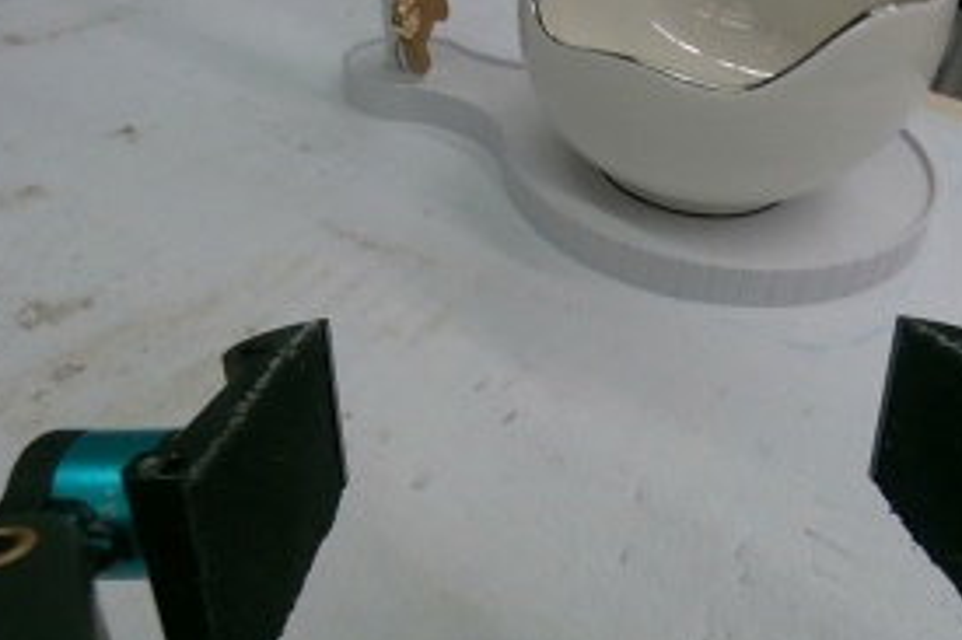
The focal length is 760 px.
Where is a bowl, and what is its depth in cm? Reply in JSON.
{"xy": [736, 96], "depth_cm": 20.4}
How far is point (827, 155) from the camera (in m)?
0.225
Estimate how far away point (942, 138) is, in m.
0.346
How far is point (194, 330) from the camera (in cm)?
23.1
